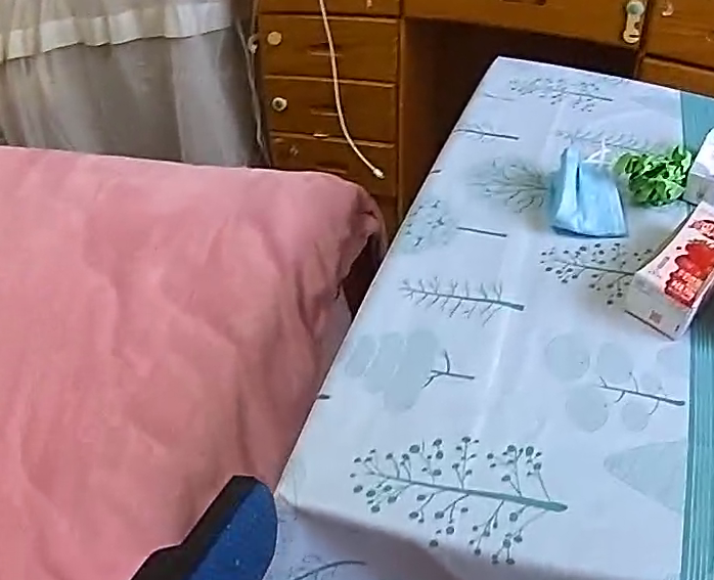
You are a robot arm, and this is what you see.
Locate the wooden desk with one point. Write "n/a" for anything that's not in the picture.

x=531, y=1

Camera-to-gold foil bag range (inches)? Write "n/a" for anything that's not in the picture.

n/a

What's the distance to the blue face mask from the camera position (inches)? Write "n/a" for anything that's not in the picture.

roughly 20.4 inches

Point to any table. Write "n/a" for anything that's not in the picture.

x=501, y=400

